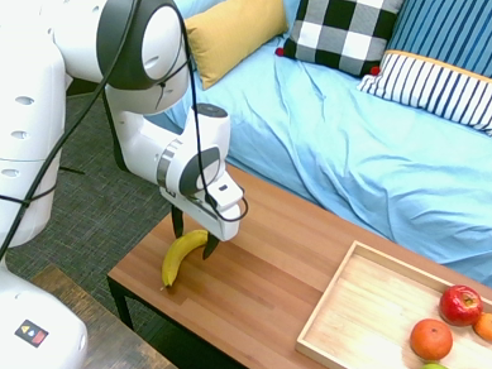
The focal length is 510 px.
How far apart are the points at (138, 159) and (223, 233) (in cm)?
23.9
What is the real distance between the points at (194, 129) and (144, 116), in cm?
18.3
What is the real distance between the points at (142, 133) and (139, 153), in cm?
3.5
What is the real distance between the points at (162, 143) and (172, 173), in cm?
5.8
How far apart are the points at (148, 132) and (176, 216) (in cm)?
27.8
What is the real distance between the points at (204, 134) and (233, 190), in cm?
15.3
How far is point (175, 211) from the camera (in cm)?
112.0
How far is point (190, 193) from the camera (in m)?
0.89
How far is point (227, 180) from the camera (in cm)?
100.9
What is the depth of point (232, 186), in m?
1.00
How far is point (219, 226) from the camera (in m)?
1.02
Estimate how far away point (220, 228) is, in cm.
101.7
